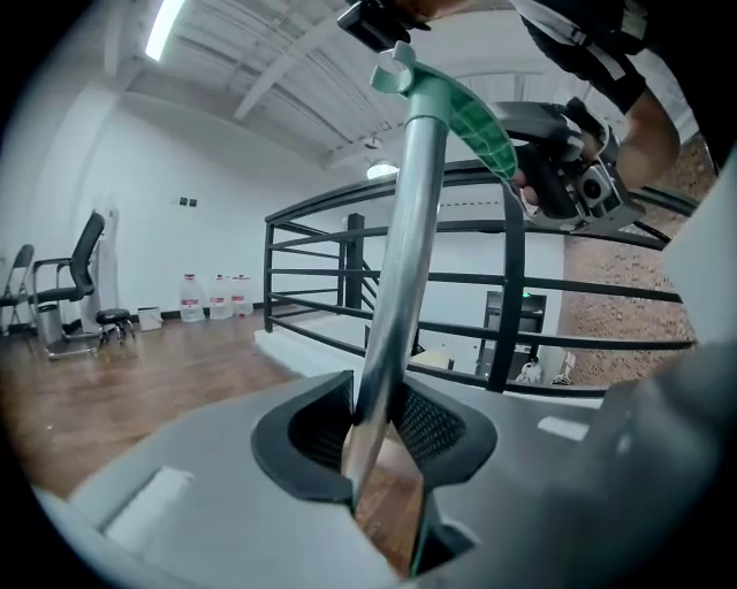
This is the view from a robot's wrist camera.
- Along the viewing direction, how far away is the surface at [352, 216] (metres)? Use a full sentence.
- The surface at [352, 216] has a depth from the camera of 1.80m.
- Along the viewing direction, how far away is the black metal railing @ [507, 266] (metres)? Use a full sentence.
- The black metal railing @ [507, 266] has a depth from the camera of 0.38m.
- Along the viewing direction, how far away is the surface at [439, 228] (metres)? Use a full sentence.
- The surface at [439, 228] has a depth from the camera of 0.49m.
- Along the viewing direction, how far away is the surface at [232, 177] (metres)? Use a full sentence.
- The surface at [232, 177] has a depth from the camera of 1.50m.
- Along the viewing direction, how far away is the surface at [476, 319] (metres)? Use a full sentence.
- The surface at [476, 319] has a depth from the camera of 4.40m.
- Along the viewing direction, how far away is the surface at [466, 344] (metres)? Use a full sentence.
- The surface at [466, 344] has a depth from the camera of 4.46m.
